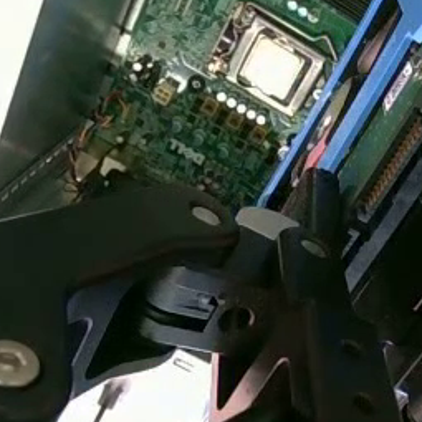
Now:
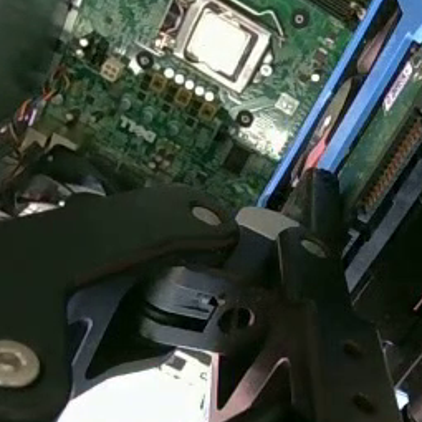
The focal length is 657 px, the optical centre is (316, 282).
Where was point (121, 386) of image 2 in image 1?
[158, 402]
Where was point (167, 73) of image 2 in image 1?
[219, 97]
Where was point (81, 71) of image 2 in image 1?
[133, 95]
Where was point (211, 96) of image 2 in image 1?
[262, 120]
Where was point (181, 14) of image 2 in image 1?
[235, 39]
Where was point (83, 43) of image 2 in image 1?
[136, 68]
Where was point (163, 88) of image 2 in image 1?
[214, 111]
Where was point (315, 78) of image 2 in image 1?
hidden
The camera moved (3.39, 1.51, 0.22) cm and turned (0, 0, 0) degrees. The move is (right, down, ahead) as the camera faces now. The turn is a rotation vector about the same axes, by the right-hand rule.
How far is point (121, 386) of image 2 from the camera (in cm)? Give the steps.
Same point in image 1: (158, 402)
Lens distortion: small
Corrected for the turn = (158, 402) rotated by (0, 0, 0) degrees = (158, 402)
Shift in x = 158 − 121 = 37 px
Pixels from centre = 158 − 316 = -158 px
Depth = (focal length × move right − pixels from centre × move ahead) ÷ shift = (657 × 3.39 − (-158) × 0.22) ÷ 37 = (2227.23 − (-34.76)) ÷ 37 = 2261.99 ÷ 37 = 61.1 cm
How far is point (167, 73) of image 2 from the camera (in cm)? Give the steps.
Same point in image 1: (219, 97)
Lens distortion: small
Corrected for the turn = (219, 97) rotated by (0, 0, 0) degrees = (219, 97)
Shift in x = 219 − 167 = 52 px
Pixels from centre = 219 − 316 = -97 px
Depth = (focal length × move right − pixels from centre × move ahead) ÷ shift = (657 × 3.39 − (-97) × 0.22) ÷ 52 = (2227.23 − (-21.34)) ÷ 52 = 2248.57 ÷ 52 = 43.2 cm
